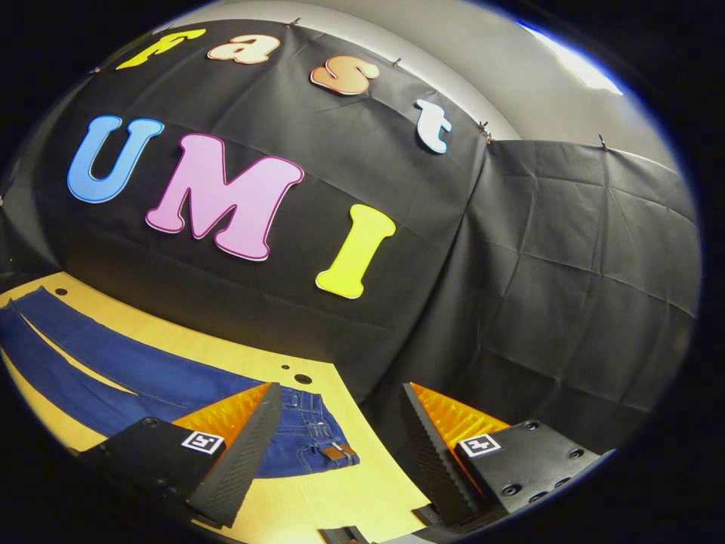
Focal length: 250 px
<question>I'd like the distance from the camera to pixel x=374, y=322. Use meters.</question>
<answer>around 0.83 m</answer>
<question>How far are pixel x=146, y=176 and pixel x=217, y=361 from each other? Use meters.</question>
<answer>around 0.60 m</answer>
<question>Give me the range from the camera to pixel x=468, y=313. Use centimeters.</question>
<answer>around 83 cm</answer>
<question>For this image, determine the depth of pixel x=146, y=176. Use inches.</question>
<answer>around 15 in</answer>
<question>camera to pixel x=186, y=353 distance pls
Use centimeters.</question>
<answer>around 48 cm</answer>
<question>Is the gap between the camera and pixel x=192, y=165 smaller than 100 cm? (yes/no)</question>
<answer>yes</answer>
